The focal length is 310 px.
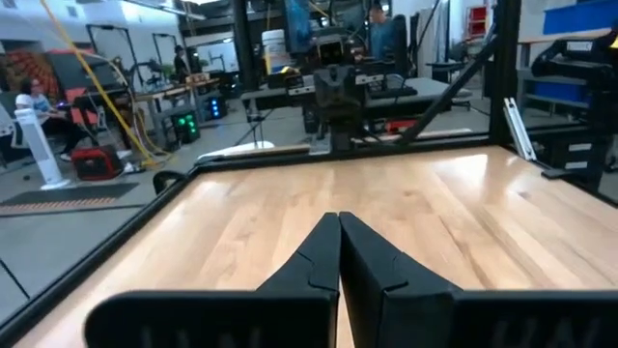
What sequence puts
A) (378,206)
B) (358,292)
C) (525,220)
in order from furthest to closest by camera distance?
(378,206), (525,220), (358,292)

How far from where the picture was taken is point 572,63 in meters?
0.737

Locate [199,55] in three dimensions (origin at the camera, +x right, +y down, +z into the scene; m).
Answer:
(-1.863, -2.015, 5.163)

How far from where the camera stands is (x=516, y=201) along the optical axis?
0.476m

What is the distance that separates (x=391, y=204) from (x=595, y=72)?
1.922 feet

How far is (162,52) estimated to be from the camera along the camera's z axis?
5.037 m

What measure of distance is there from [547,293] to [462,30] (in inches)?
245.23

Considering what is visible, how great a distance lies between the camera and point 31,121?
11.064 feet

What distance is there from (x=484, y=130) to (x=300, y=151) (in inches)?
18.05

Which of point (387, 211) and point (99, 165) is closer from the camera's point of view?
point (387, 211)

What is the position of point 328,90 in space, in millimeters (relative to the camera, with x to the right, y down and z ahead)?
(29, -148, 534)

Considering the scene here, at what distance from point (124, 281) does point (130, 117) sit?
452.8 centimetres

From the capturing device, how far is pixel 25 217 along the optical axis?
2.913 metres

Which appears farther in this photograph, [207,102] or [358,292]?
[207,102]

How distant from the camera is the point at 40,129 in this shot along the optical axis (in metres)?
3.443

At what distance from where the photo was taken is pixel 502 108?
2.268 ft

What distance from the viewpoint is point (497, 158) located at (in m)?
0.652

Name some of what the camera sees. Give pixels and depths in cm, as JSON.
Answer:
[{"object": "seated person", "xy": [43, 108], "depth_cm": 359.7}]
